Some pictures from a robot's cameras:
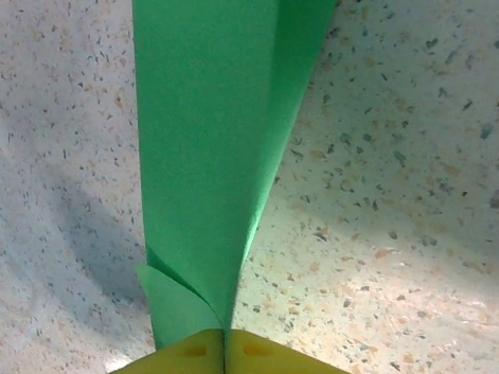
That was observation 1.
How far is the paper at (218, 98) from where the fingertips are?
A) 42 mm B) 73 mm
B)

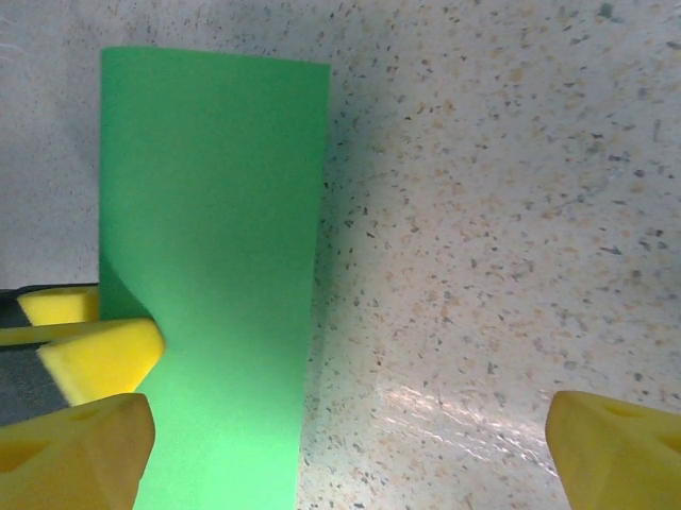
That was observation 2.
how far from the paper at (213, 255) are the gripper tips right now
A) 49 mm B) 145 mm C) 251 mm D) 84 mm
D)

